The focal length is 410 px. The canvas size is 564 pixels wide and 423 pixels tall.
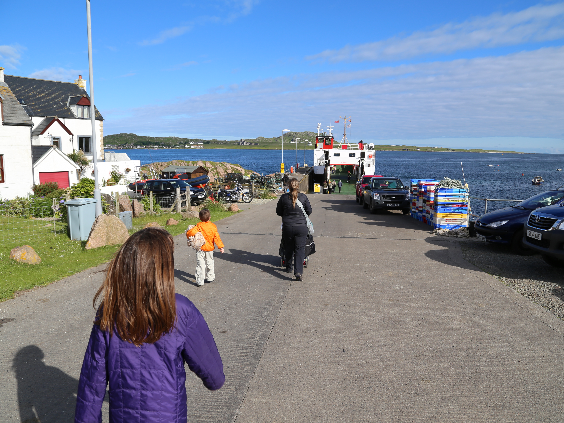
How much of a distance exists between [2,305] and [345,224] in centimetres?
1170

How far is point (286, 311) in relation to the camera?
235 inches

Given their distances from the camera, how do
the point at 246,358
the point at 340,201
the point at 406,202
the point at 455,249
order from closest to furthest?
the point at 246,358
the point at 455,249
the point at 406,202
the point at 340,201

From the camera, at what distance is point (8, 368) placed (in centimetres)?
420

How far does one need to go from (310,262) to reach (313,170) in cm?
3123

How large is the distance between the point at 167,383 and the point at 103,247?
9274 mm

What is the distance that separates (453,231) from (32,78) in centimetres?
3916

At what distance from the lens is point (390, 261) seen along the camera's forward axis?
30.2 feet

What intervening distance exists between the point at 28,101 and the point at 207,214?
35101 millimetres

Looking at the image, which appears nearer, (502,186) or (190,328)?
(190,328)

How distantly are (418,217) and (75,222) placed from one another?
12166 mm

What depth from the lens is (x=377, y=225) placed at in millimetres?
15494

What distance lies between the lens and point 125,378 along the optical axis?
2.01 m

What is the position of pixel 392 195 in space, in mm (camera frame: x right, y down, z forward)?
(4962, -699, 18491)

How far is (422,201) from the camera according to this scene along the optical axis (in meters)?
15.6

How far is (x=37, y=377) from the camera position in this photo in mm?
4012

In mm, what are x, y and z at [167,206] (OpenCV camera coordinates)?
(-5694, -228, 20604)

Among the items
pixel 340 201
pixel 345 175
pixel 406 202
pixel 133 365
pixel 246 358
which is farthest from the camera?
pixel 345 175

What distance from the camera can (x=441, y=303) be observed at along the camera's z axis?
632 centimetres

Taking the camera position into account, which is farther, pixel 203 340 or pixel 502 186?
pixel 502 186

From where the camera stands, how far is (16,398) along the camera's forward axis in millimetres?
3651

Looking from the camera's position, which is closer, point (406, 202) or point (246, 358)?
point (246, 358)

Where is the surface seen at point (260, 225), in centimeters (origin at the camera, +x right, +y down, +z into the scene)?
(-80, 51, 1520)
